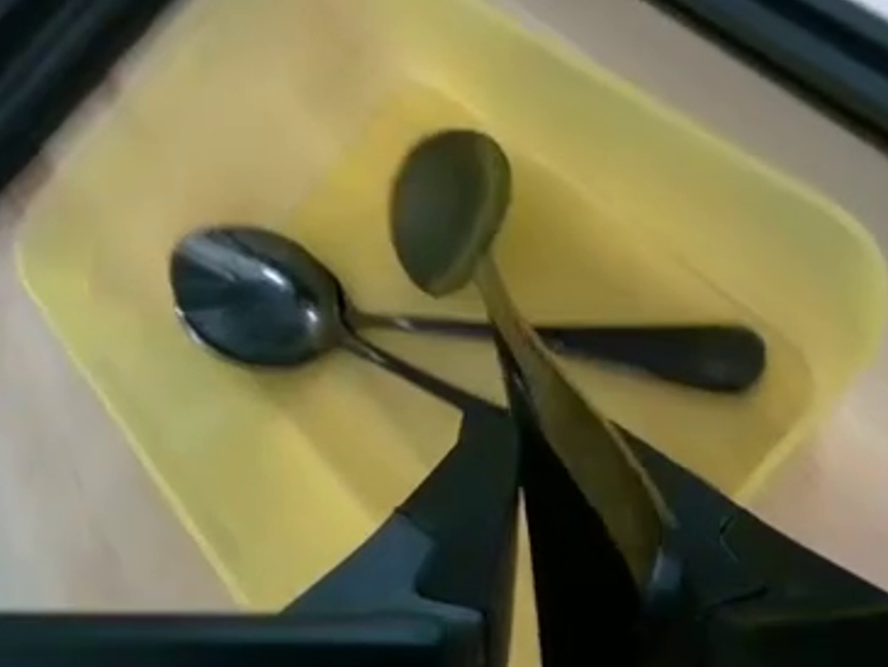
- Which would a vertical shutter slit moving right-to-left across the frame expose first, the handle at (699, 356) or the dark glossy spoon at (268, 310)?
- the handle
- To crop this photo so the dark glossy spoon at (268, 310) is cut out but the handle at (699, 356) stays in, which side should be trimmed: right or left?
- left
